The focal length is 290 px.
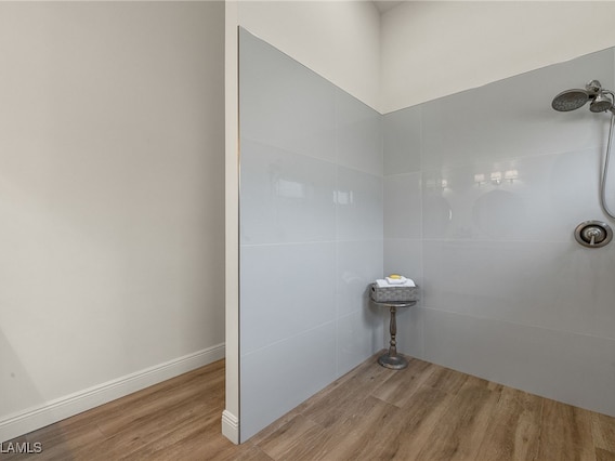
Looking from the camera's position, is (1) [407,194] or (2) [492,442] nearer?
(2) [492,442]

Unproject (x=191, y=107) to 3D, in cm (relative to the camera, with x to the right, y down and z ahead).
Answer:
(-84, -89, 212)

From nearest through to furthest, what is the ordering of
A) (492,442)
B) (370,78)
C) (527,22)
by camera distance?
(492,442) < (527,22) < (370,78)

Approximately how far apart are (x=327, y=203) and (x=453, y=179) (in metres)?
0.92

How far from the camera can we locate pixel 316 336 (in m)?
1.75

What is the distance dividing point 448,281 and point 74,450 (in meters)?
2.24

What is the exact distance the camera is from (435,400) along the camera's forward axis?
5.46 ft

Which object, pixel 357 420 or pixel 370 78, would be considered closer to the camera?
pixel 357 420

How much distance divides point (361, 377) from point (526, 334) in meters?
1.05

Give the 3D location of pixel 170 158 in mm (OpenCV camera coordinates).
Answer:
(-934, -493, 2011)

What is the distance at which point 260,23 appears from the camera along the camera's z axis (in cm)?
143

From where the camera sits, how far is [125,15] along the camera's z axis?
1782 millimetres

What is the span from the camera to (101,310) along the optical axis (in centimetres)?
171

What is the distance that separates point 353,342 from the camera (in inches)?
80.5

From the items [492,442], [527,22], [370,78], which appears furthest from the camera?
[370,78]

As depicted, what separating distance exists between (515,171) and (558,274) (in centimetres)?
64

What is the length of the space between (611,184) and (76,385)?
3.04m

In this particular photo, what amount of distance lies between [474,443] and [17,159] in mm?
2558

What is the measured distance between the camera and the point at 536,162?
5.50 feet

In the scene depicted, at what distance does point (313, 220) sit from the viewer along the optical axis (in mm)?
1716

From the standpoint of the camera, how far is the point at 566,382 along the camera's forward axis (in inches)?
63.0

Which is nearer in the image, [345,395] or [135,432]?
[135,432]

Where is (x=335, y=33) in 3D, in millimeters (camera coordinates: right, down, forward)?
(185, -1304, 1914)
